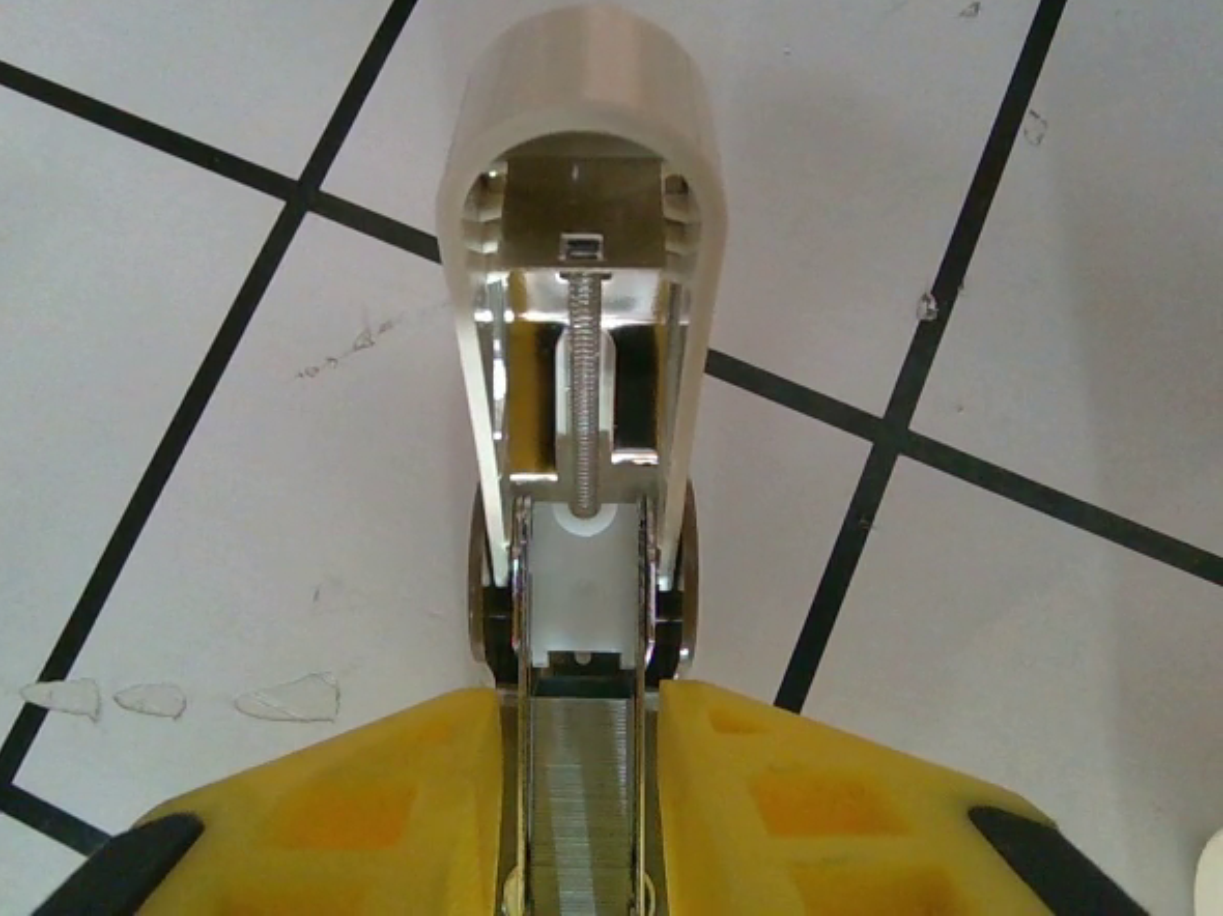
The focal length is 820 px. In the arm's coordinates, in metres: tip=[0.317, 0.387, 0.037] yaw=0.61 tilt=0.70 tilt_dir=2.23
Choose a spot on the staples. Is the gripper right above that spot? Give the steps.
Staples: at (583, 763)
Spot straight below the gripper: (579, 722)
Error right in the picture ≈ 0.001 m
Error up in the picture ≈ -0.006 m
Picture right, in the arm's axes = (cos(yaw), sin(yaw)) = (cos(0.61), sin(0.61)) = (0.820, 0.573)
Picture up, in the arm's axes = (-sin(yaw), cos(yaw)) = (-0.573, 0.820)
Move = error right · picture right + error up · picture up = 0.001 · (0.820, 0.573) + (-0.006) · (-0.573, 0.820) = (0.004, -0.004) m
Goal = tip + move = (0.317, 0.387) + (0.004, -0.004) = (0.321, 0.383) m
Length of the move = √(0.004² + (-0.004)²) = 0.006 m
Lined up (within 0.02 m)? 0.006 < 0.02, so yes
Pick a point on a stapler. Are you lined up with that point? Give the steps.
Stapler: at (581, 88)
Spot straight below the gripper: (579, 722)
Error right in the picture ≈ 0.004 m
Error up in the picture ≈ 0.047 m
Picture right, in the arm's axes = (cos(yaw), sin(yaw)) = (cos(0.61), sin(0.61)) = (0.820, 0.573)
Picture up, in the arm's axes = (-sin(yaw), cos(yaw)) = (-0.573, 0.820)
Move = error right · picture right + error up · picture up = 0.004 · (0.820, 0.573) + 0.047 · (-0.573, 0.820) = (-0.024, 0.041) m
Goal = tip + move = (0.317, 0.387) + (-0.024, 0.041) = (0.293, 0.428) m
Length of the move = √((-0.024)² + 0.041²) = 0.048 m
Lined up (within 0.02 m)? 0.048 ≥ 0.02, so no
